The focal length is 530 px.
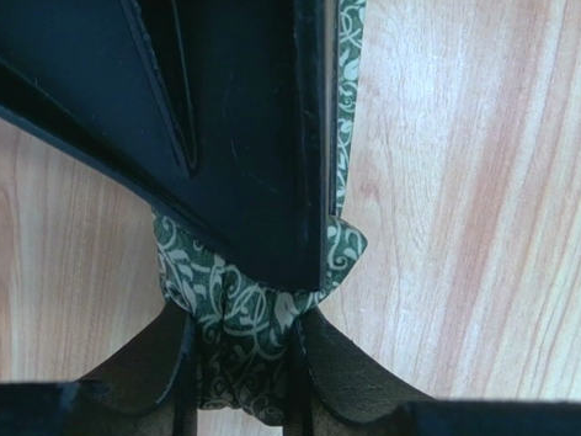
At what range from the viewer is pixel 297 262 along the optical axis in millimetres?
100

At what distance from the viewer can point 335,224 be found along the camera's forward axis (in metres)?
0.108

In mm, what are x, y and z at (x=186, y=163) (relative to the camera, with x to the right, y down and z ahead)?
(-18, -9, 89)

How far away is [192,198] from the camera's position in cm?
9.4

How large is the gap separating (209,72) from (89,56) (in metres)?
0.019

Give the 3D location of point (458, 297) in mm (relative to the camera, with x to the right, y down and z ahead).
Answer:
(49, 23, 159)

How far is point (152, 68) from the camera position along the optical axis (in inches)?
3.05

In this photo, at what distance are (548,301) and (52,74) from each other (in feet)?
0.477

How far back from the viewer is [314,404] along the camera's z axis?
0.072 metres

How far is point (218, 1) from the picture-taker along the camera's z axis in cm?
7.2

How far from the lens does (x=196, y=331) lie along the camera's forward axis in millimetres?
108

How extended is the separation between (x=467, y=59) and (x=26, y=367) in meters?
0.157

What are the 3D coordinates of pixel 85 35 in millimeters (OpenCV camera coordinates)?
(-30, -27, 76)

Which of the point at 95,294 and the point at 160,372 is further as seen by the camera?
the point at 95,294

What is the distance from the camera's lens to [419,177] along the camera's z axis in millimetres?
154

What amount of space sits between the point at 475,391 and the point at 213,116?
0.407 feet

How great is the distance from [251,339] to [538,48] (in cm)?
11.2

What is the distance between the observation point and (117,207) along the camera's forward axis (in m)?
0.151

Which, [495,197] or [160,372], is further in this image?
[495,197]

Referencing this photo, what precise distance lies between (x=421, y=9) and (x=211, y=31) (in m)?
0.092

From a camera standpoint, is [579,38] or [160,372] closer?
[160,372]
